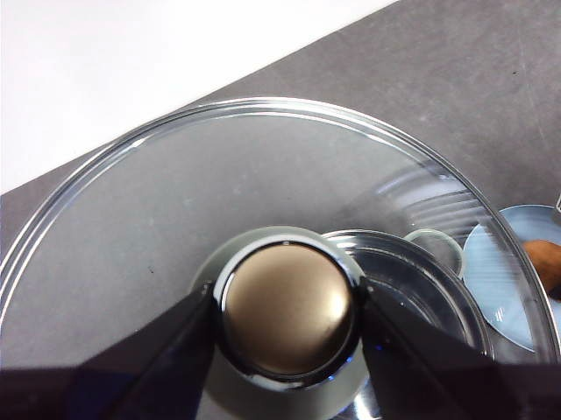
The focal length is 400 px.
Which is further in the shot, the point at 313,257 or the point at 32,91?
the point at 32,91

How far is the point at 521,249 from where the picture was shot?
0.169 m

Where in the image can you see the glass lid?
(176,201)

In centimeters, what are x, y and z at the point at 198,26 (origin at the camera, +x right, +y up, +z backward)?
(-14.7, 30.5, -66.3)

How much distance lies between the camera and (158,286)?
583mm

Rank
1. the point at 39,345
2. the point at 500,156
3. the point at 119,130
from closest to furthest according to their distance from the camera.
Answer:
the point at 39,345, the point at 500,156, the point at 119,130

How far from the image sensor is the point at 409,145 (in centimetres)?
18.3

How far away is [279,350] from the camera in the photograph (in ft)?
0.348

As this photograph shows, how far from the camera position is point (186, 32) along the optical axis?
66.1 cm

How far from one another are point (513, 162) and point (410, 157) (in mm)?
495

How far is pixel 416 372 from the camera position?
3.22 inches

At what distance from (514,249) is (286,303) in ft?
0.377

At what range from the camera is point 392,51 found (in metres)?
0.769

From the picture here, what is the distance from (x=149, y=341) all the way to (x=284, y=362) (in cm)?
3.6

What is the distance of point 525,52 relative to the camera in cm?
72.5

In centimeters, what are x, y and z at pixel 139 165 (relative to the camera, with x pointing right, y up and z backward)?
(-25.6, 7.8, -69.4)

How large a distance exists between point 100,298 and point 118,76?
0.360 metres

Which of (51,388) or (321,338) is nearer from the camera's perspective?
(51,388)

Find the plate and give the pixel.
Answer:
(508, 272)
